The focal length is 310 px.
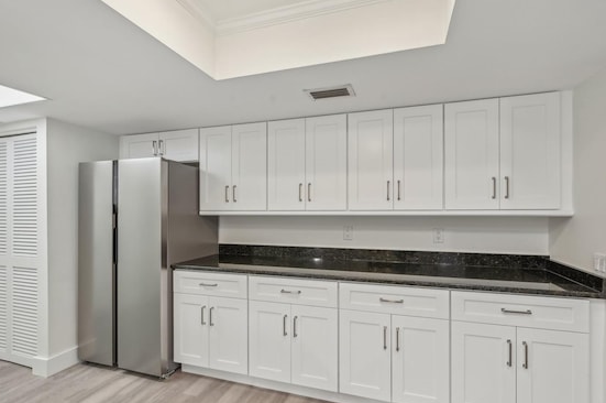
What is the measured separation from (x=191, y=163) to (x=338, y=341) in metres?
2.12

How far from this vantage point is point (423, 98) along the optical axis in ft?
7.33

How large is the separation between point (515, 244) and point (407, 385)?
4.52 ft

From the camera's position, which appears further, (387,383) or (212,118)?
(212,118)

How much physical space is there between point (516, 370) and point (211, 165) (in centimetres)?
279

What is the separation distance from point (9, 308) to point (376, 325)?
327cm

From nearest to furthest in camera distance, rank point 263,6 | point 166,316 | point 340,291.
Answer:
point 263,6 → point 340,291 → point 166,316

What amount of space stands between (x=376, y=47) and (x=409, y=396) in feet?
6.96

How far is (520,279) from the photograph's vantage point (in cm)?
201

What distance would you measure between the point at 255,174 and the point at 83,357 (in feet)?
7.42

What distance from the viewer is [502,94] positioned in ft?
6.94

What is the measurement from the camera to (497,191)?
2158mm

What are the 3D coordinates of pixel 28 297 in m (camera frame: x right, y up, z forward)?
(-2.40, -0.85, 2.85)

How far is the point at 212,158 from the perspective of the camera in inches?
118

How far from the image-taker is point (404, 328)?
202 centimetres

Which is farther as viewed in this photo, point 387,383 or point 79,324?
point 79,324

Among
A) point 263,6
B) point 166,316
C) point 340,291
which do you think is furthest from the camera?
point 166,316

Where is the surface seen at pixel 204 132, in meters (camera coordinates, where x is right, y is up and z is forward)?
(-0.93, 0.65, 3.04)

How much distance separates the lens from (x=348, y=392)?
2.14m

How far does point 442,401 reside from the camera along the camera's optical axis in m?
1.93

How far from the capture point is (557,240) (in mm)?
2203

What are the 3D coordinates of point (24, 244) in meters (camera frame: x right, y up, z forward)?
(-2.44, -0.38, 2.87)

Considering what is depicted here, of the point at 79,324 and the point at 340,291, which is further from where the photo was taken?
the point at 79,324
